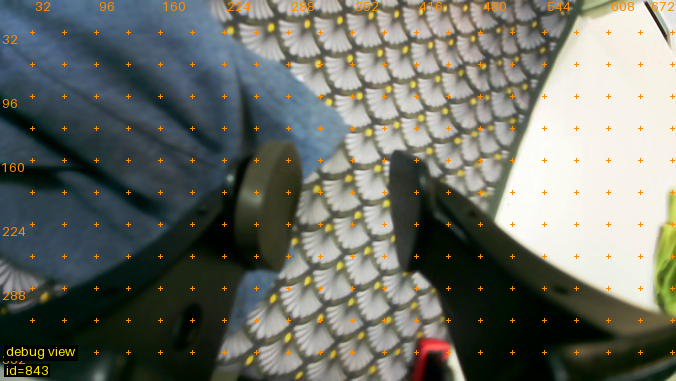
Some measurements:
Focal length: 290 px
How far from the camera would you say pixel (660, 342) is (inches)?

Roughly 1.6 inches.

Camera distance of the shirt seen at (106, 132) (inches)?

Looks like 5.8 inches.

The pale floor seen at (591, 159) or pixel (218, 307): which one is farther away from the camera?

Probably the pale floor seen at (591, 159).

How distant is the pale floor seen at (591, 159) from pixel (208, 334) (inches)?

Roughly 17.3 inches.

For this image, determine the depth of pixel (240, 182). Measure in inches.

It's roughly 3.3 inches from the lens.

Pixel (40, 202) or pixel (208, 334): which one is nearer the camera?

Going with pixel (208, 334).

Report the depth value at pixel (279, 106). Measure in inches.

It's 6.4 inches away.

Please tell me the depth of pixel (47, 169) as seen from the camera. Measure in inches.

It's 5.7 inches away.

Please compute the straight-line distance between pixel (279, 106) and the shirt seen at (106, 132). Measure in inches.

About 3.5 inches, straight-line.

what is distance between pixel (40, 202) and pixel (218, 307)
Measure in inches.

Somewhere around 5.3 inches.

